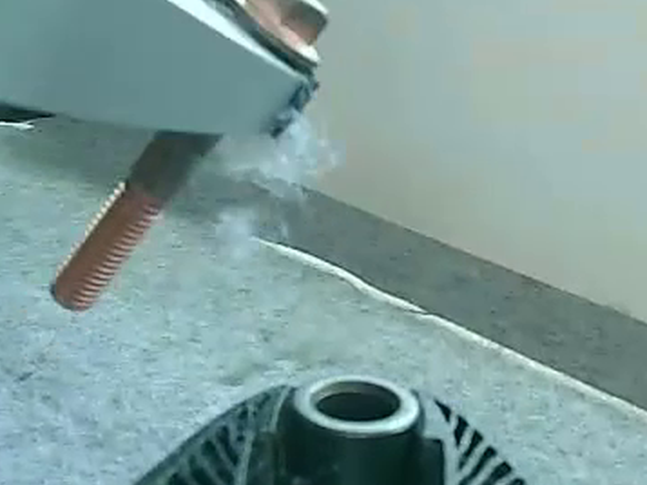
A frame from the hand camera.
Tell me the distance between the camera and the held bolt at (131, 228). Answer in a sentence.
From the lens, the held bolt at (131, 228) is about 15.4 centimeters away.
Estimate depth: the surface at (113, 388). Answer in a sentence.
Along the camera's viewing axis, the surface at (113, 388) is 38.2 centimeters out.
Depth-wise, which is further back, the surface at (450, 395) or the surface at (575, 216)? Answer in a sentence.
Ranking the surface at (450, 395) and the surface at (575, 216) by depth, the farther comes out as the surface at (575, 216).
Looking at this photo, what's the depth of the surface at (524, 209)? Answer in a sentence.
The scene depth at the surface at (524, 209) is 52.6 centimeters.
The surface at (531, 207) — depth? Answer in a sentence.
Measured from the camera, the surface at (531, 207) is 52.3 centimeters away.
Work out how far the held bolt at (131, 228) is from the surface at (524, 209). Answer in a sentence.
The real-world distance between the held bolt at (131, 228) and the surface at (524, 209) is approximately 40.8 centimeters.
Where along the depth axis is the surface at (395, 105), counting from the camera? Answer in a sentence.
In this image, the depth of the surface at (395, 105) is roughly 57.6 centimeters.
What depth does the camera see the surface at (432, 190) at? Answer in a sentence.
Relative to the camera, the surface at (432, 190) sits at a depth of 57.2 centimeters.
